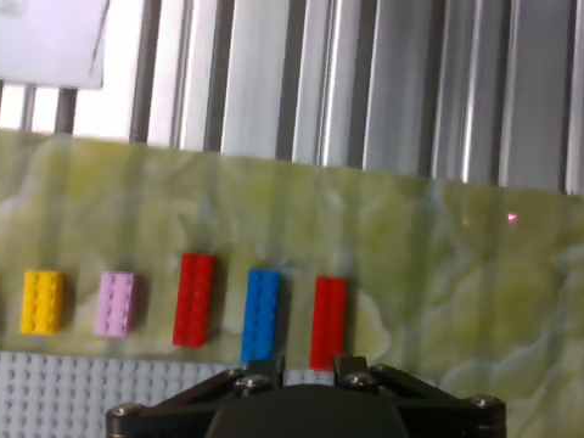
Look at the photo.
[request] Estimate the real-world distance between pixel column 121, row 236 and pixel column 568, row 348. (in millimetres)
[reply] About 247 mm apart.
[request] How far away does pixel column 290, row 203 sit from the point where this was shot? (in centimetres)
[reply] Depth: 29.6 cm.
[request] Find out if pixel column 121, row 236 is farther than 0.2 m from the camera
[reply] yes
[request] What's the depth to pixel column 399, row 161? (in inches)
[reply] Roughly 11.8 in from the viewpoint.
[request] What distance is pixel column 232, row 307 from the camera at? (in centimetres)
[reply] That's 29.4 cm.
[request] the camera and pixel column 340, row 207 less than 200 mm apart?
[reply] no
